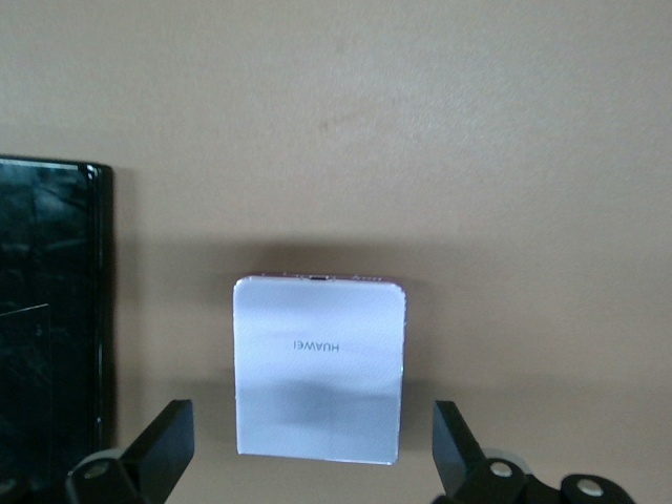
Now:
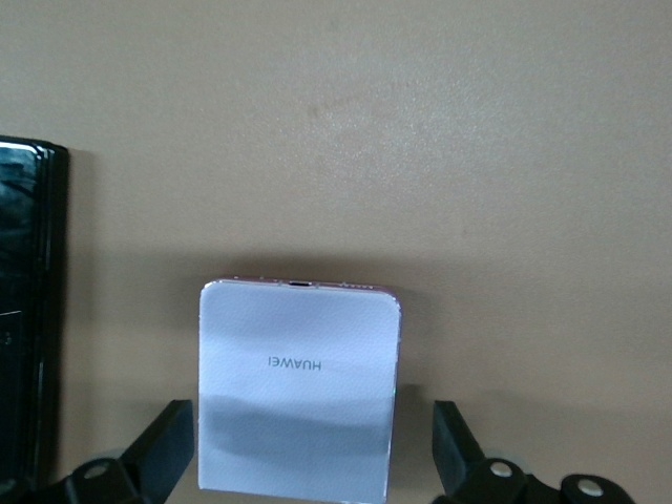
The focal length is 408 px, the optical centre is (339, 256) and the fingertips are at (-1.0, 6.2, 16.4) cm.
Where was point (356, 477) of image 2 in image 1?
[371, 440]
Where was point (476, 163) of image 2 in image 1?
[469, 166]
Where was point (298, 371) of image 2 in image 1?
[320, 353]
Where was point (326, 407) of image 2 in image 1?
[344, 382]
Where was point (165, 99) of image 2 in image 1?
[193, 120]
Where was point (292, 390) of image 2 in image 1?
[315, 368]
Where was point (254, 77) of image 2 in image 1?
[271, 97]
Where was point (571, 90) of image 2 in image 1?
[553, 99]
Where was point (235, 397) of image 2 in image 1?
[266, 376]
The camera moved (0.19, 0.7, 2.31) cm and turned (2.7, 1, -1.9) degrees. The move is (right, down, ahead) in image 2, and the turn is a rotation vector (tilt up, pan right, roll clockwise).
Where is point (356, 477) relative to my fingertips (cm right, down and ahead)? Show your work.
In image 1: (371, 440)
Lens distortion: small
With the camera's turn undone = (371, 440) rotated by (-2.7, -1, 1.9) degrees = (358, 464)
Parallax in y = 464 - 477 = -13 px
Pixels from centre = 464 - 256 = 208 px
Depth = (focal length * move down - pixels from centre * move ahead) / parallax = (408 * 0.7 - 208 * 2.31) / (-13) = (285.6 - 480.48) / (-13) = -194.88 / (-13) = 15.0 cm
Right of the camera = (x - centre x) * depth / focal length = (356 - 339) * 15.0 / 408 = 0.6 cm
Down from the camera = (y - centre y) * depth / focal length = (477 - 256) * 15.0 / 408 = 8.1 cm
Offset = (right, down, depth) - fingertips = (0.6, 8.1, 15.0) - (-1.0, 6.2, 16.4) = (1.6, 1.9, -1.4) cm
Between the fingers? maybe
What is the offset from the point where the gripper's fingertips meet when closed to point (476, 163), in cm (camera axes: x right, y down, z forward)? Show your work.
In image 1: (469, 166)
Lens distortion: small
With the camera's turn undone = (469, 166) rotated by (-2.7, -1, 1.9) degrees = (463, 191)
Parallax in y = 191 - 163 = 28 px
Pixels from centre = 191 - 256 = -65 px
Depth = (focal length * move down - pixels from centre * move ahead) / parallax = (408 * 0.7 - (-65) * 2.31) / 28 = (285.6 - (-150.15)) / 28 = 435.75 / 28 = 15.6 cm
Right of the camera = (x - centre x) * depth / focal length = (476 - 339) * 15.6 / 408 = 5.2 cm
Down from the camera = (y - centre y) * depth / focal length = (163 - 256) * 15.6 / 408 = -3.6 cm
Offset = (right, down, depth) - fingertips = (5.2, -3.6, 15.6) - (-1.0, 6.2, 16.4) = (6.2, -9.8, -0.8) cm
Between the fingers? no
